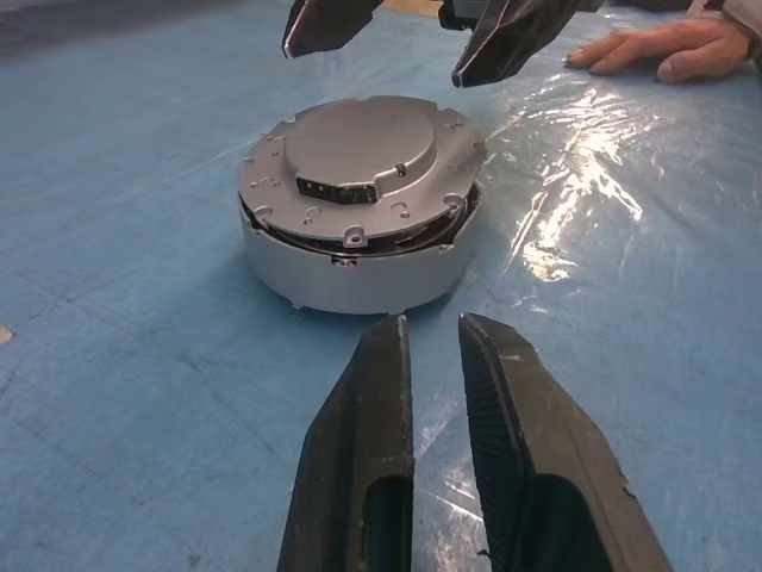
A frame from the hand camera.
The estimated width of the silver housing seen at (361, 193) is 80 millimetres.
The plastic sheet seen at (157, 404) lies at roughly 137 millimetres from the camera.
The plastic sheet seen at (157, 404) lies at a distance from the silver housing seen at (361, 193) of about 88 millimetres.
